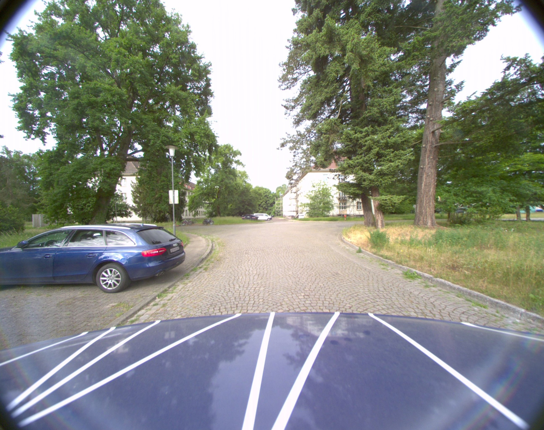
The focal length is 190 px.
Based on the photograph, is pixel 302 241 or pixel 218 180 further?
pixel 218 180

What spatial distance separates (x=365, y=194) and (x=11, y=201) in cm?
8725

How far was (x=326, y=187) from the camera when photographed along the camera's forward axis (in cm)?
4092

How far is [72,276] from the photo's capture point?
3.94m

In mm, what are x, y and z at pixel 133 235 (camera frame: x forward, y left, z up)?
(4440, 3250, -435)

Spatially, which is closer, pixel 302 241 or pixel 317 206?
pixel 302 241

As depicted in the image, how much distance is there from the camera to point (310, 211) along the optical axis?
40.8m

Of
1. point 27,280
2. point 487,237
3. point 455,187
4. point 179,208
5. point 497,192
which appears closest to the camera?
point 27,280

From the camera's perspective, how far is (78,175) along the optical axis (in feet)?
50.6

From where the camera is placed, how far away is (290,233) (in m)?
15.9

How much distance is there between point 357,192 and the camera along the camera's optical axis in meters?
12.4

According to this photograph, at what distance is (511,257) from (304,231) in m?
12.8

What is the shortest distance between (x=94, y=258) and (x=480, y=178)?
17.2m

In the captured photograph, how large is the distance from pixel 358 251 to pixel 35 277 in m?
9.24

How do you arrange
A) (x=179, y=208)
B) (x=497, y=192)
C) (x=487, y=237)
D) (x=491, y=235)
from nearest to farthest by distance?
(x=487, y=237)
(x=491, y=235)
(x=497, y=192)
(x=179, y=208)

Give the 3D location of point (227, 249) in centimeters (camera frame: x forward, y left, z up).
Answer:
(963, 230, -165)

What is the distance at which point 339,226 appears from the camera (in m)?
23.4

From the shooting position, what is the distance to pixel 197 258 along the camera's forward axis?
7.53 meters

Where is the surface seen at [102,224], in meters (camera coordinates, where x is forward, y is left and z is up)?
(18.89, 16.89, -0.69)

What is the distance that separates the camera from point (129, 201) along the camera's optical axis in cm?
4518

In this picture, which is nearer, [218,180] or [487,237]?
[487,237]

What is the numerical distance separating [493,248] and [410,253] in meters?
2.62

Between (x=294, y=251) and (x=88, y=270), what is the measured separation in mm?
6659
